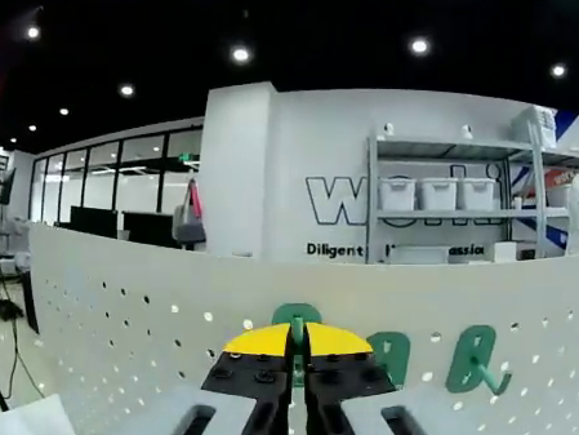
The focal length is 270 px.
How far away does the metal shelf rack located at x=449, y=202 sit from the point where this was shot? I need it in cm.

180

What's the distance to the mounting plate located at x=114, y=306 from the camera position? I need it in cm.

18

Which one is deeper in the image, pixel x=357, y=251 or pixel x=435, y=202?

pixel x=357, y=251

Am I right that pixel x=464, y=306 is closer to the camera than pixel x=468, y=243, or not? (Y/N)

Y

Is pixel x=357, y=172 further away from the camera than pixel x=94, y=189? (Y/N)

N

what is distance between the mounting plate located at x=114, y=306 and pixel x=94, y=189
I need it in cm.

513

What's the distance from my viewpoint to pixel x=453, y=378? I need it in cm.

11

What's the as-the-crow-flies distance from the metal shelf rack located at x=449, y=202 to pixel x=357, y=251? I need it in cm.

98

